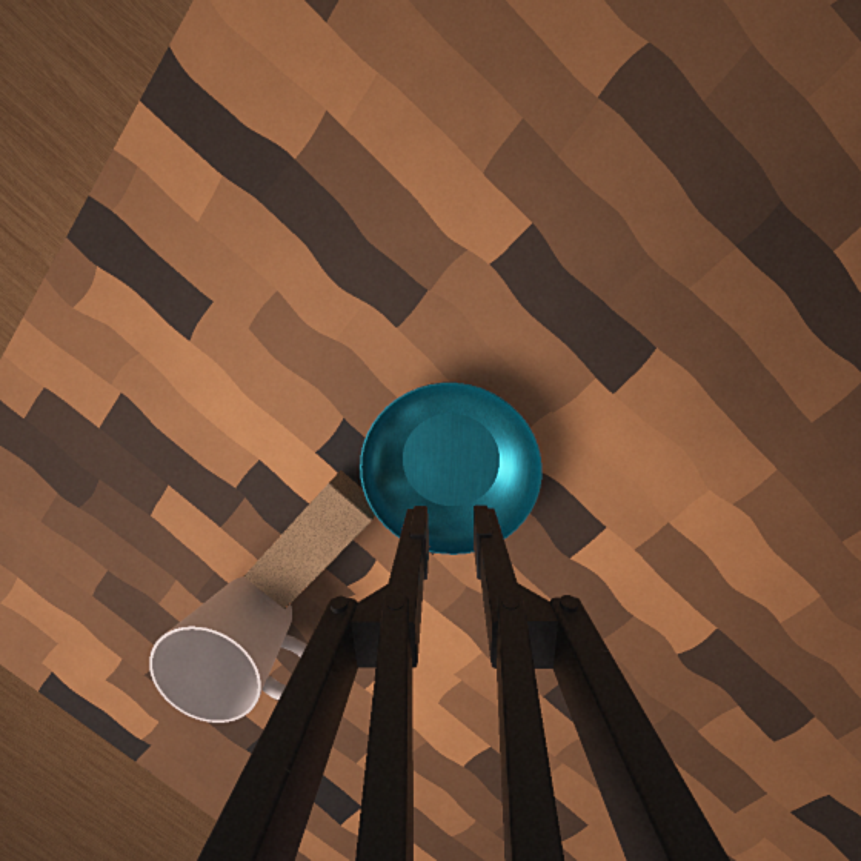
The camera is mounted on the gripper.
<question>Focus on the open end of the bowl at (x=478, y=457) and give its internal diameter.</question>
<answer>roughly 12.1cm</answer>
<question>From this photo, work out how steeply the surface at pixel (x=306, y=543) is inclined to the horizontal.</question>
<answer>roughly 0 deg</answer>
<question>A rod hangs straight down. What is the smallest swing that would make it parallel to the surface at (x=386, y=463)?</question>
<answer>roughly 58 deg</answer>
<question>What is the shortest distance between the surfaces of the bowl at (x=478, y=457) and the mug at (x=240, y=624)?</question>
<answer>roughly 12.4cm</answer>
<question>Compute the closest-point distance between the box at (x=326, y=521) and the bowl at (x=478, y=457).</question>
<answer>roughly 0.6cm</answer>
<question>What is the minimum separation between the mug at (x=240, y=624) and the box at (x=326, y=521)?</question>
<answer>roughly 0.9cm</answer>
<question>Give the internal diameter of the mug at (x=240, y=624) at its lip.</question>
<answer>roughly 7.9cm</answer>
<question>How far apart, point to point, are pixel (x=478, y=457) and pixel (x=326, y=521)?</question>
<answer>roughly 12.1cm</answer>
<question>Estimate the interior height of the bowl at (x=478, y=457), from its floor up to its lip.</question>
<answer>roughly 2.7cm</answer>
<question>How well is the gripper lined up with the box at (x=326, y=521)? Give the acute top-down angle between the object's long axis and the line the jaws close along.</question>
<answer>roughly 46 deg</answer>
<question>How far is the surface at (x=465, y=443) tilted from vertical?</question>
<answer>roughly 90 deg</answer>
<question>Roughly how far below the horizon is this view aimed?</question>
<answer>roughly 75 deg</answer>
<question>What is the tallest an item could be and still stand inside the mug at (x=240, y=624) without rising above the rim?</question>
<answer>roughly 6.6cm</answer>
